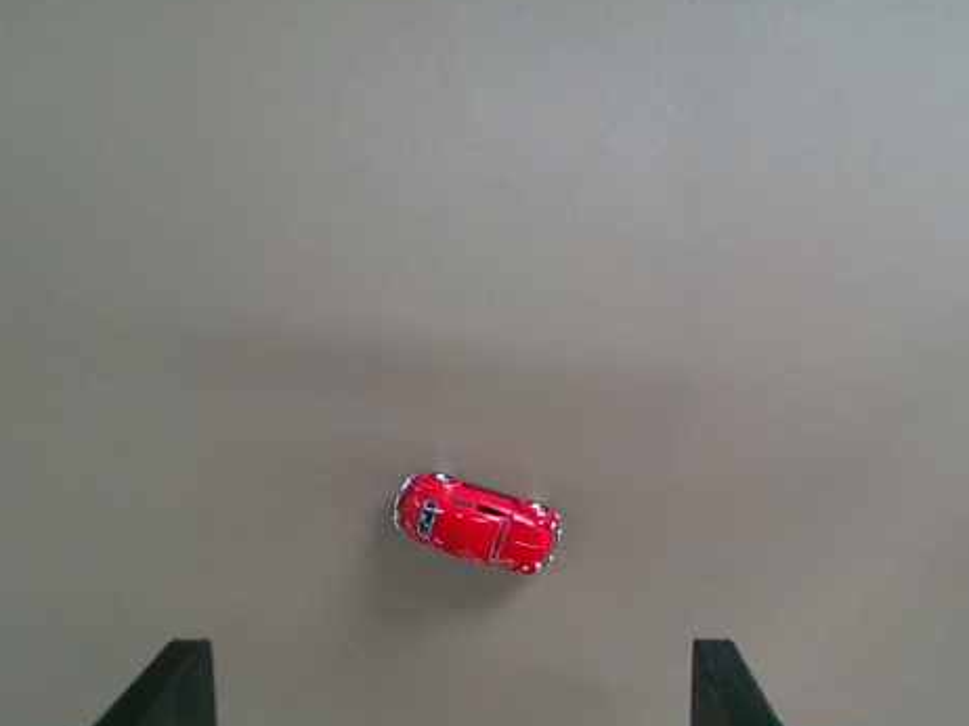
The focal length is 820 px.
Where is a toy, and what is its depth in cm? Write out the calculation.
Pixel: (479, 527)
Endpoints: (395, 497), (555, 548)
Apparent size = sqrt((555 - 395)^2 + (548 - 497)^2) = 168 px
True size: about 11.2 cm
Distance = focal length * true size / apparent size = 820 * 11.2 / 168 = 54.7 cm
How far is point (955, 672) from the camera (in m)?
0.580
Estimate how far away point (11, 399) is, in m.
0.546
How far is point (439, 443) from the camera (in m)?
0.553
